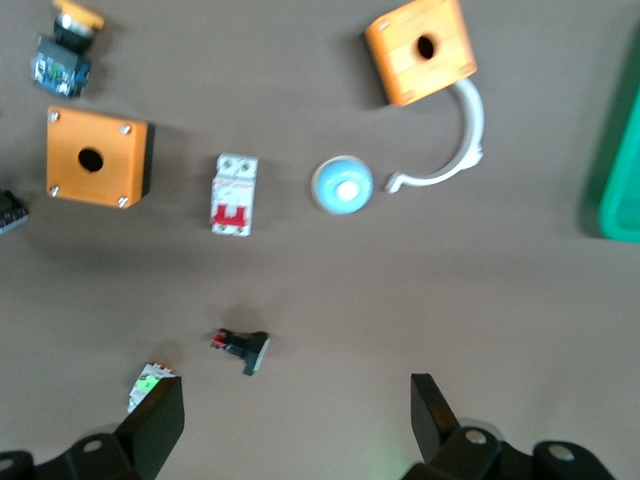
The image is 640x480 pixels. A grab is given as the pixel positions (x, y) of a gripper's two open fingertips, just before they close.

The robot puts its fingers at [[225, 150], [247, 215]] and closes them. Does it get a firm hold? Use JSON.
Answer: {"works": false, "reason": "finger_hits_object"}

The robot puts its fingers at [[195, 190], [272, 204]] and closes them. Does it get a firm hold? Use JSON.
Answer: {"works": true}

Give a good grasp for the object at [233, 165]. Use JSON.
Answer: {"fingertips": [[206, 193], [263, 199]]}

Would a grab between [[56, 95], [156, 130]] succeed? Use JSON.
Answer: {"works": true}

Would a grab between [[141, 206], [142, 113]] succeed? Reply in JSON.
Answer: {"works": true}

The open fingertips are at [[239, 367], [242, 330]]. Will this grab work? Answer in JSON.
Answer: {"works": true}

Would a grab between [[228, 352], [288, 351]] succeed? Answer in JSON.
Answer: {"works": false, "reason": "slips"}

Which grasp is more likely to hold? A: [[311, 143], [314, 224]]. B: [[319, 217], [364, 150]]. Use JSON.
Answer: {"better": "B", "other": "slips"}

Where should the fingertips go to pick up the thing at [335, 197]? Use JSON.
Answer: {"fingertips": [[314, 208], [368, 157]]}

